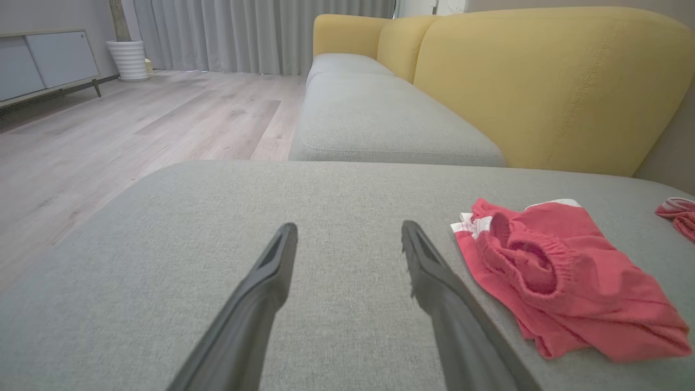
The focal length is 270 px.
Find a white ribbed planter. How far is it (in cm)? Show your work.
Location: (129, 60)
Opposite edges: (115, 62), (145, 57)
Size in pixels = √((145 − 115)² + (62 − 57)²) = 30 px
Actual size ≈ 28.5 cm
Depth = focal length × actual size / size in pixels = 270 × 28.5 / 30 = 256.5 cm
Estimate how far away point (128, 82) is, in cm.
258.3
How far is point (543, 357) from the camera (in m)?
0.197
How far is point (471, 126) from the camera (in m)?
0.798
